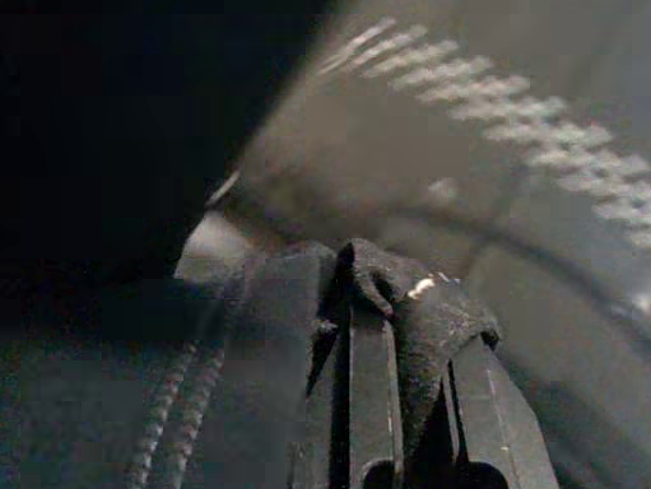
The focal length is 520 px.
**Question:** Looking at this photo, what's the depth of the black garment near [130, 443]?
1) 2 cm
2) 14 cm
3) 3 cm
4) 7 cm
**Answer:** 4

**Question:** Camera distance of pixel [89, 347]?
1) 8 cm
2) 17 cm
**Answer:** 1

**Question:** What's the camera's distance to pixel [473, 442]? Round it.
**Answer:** 7 cm.

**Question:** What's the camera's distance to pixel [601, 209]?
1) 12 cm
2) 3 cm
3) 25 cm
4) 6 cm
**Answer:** 3

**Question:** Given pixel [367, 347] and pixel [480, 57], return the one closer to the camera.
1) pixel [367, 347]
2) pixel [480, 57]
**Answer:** 1

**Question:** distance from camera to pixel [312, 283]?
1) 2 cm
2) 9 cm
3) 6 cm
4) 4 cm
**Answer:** 2

